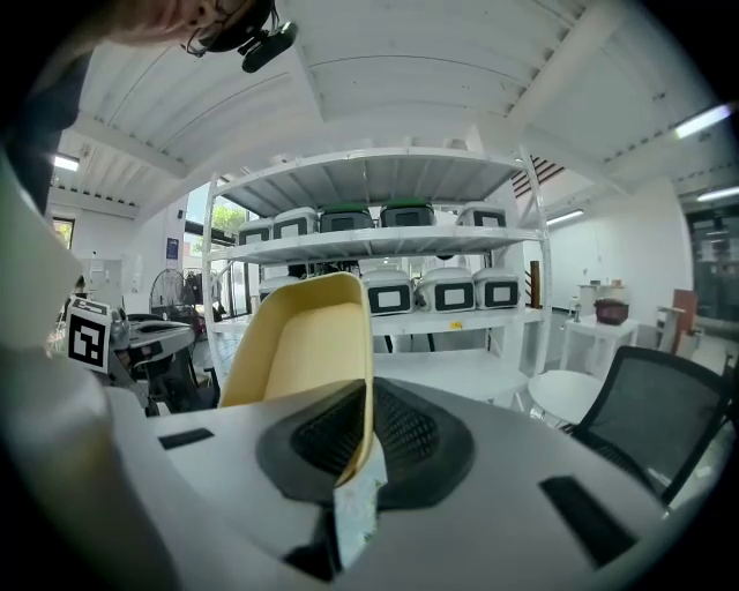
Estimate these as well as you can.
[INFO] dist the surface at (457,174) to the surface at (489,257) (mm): 710
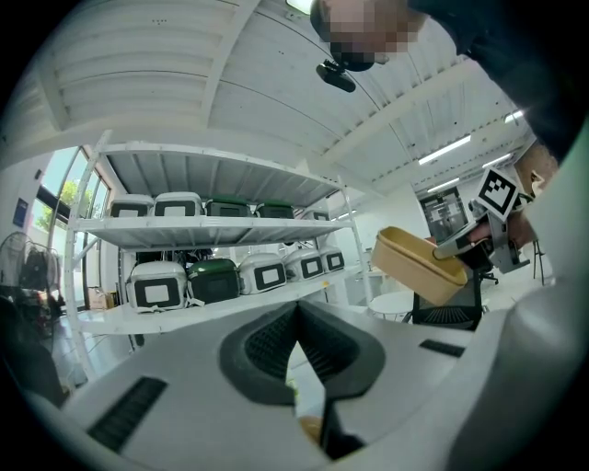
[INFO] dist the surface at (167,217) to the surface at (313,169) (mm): 1956
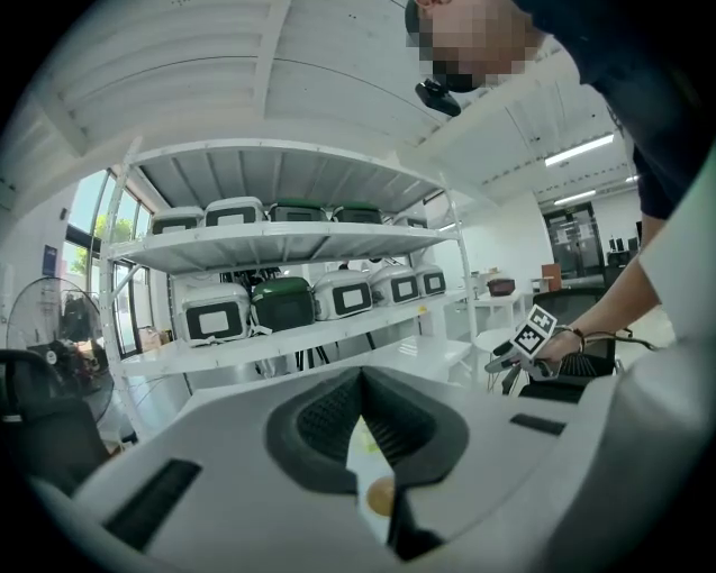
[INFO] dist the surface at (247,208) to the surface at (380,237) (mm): 654
